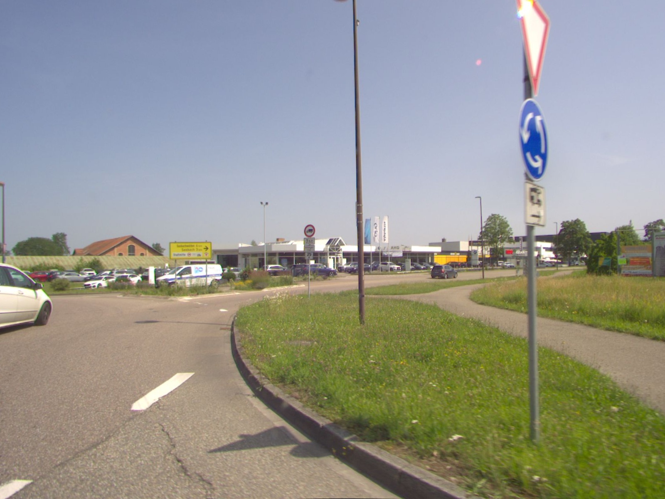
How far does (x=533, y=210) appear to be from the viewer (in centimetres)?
297

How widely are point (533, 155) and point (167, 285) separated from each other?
2644cm

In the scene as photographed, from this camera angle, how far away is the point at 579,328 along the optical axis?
9.64m

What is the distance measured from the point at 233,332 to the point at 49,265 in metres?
80.1

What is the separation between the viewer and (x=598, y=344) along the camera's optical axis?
772cm

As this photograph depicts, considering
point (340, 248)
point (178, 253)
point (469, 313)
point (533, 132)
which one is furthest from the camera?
point (340, 248)

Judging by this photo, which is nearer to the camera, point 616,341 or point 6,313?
point 616,341

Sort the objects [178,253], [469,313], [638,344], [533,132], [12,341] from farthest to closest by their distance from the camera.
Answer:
[178,253] → [469,313] → [12,341] → [638,344] → [533,132]

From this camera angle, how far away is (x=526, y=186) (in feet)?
9.74

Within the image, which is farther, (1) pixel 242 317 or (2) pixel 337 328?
(1) pixel 242 317

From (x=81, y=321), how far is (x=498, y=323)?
37.4ft

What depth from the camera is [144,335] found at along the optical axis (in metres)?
9.04

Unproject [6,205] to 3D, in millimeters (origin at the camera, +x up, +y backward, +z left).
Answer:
(3228, -31917, 24702)

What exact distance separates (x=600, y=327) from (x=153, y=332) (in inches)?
415

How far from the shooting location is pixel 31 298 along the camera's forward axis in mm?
10077

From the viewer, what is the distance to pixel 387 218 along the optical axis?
192 ft

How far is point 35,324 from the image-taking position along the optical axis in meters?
10.4

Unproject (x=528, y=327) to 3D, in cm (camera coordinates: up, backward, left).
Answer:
(-187, -997, -487)

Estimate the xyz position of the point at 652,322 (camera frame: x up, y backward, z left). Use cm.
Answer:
(-160, -907, -732)

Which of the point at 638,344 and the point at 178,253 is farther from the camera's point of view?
the point at 178,253

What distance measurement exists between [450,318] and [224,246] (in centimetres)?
7050

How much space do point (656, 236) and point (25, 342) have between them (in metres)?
42.3

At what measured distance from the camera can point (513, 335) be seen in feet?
26.7
